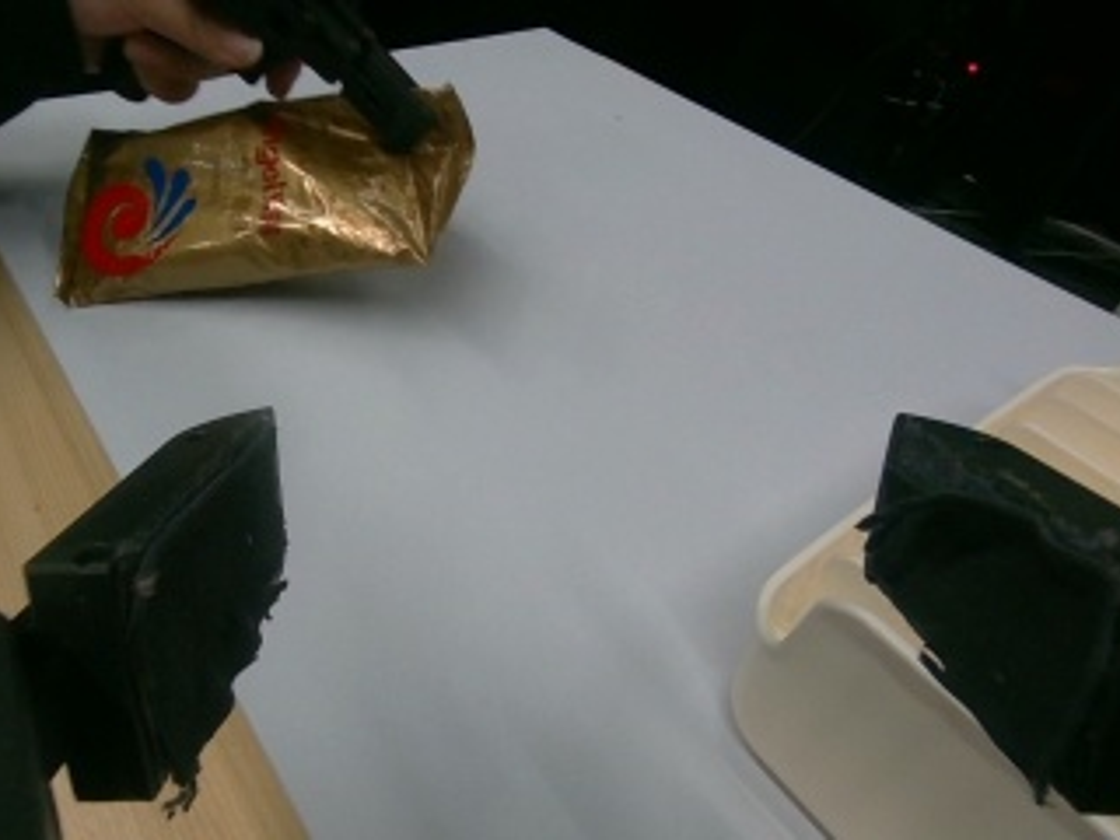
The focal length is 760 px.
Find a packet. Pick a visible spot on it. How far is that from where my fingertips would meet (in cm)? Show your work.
Where the fingertips would meet: pixel (558, 477), depth ≈ 11.2 cm
Packet: pixel (250, 197), depth ≈ 34.4 cm
Ahead = object depth − fingertip depth = 34.4 − 11.2 = 23.2 cm
Right of the fingertips ≈ -12.1 cm
Down from the fingertips ≈ -11.0 cm
Distance = √(ahead² + right² + down²) = √(23.2² + (-12.1)² + (-11.0)²) = 28.4 cm
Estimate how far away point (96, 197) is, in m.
0.363
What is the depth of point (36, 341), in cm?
34.7
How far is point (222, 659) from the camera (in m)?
0.077
